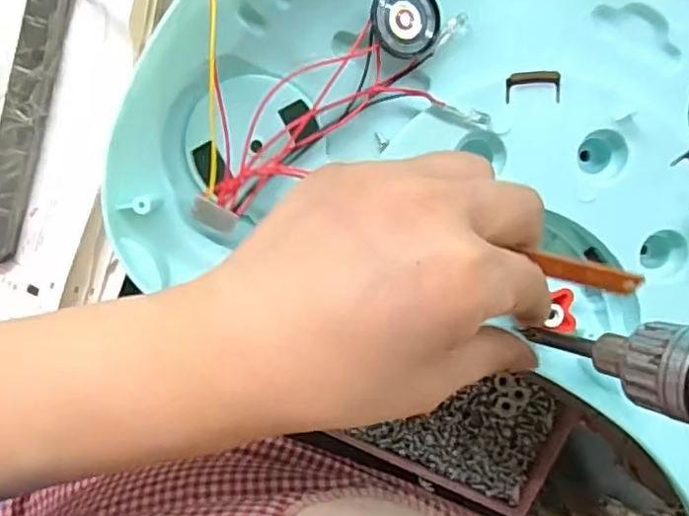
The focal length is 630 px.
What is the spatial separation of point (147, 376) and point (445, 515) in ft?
0.449

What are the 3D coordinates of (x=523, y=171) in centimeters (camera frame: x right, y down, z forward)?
(7.2, -3.5, 25.1)

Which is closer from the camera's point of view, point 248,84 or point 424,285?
point 424,285

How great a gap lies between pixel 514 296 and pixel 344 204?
0.177ft

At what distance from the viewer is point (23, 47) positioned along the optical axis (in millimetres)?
263

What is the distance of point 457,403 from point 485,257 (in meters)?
0.166

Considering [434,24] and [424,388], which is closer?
[424,388]

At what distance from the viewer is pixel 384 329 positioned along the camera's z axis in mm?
165

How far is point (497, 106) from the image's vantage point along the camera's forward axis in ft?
0.807

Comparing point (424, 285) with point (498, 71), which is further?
point (498, 71)

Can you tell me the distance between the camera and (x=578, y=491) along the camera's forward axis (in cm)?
32.8

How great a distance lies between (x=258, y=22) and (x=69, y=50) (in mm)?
90

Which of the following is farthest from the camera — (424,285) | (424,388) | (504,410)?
(504,410)

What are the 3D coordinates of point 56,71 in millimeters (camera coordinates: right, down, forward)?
(-121, -79, 267)

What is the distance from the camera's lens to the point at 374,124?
0.247m

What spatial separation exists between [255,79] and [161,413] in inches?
5.27

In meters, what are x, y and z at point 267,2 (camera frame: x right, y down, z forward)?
(-0.028, -0.093, 0.229)

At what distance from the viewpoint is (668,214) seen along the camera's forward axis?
25.8 cm

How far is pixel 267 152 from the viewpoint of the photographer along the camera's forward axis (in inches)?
9.45

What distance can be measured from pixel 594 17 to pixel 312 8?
11.1cm

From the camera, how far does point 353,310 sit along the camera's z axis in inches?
6.53

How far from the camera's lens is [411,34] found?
236 mm

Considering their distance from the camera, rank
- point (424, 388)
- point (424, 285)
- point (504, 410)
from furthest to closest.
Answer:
point (504, 410)
point (424, 388)
point (424, 285)
